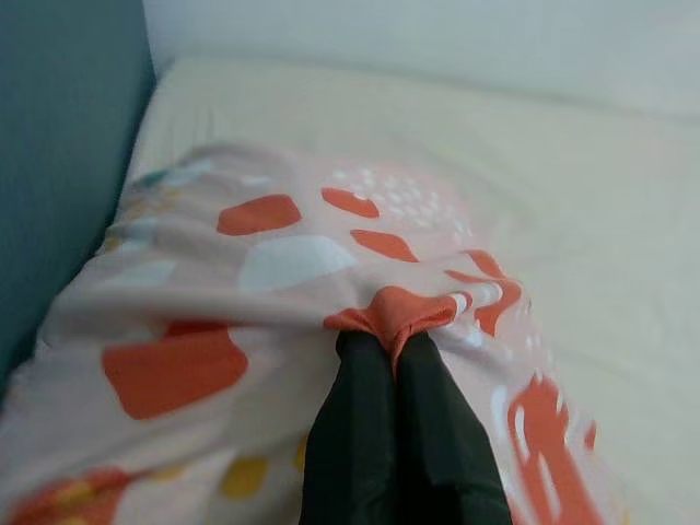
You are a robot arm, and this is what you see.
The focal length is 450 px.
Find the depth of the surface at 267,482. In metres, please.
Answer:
It's about 0.095 m away.
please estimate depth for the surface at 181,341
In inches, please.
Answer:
Its depth is about 4.7 in.
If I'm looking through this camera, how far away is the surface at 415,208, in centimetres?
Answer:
It's roughly 23.5 cm from the lens.
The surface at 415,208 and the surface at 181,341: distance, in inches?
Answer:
Roughly 5.8 in.
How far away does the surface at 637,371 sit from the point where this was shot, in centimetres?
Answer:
45.9 cm from the camera.
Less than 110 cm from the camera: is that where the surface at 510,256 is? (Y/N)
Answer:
Y
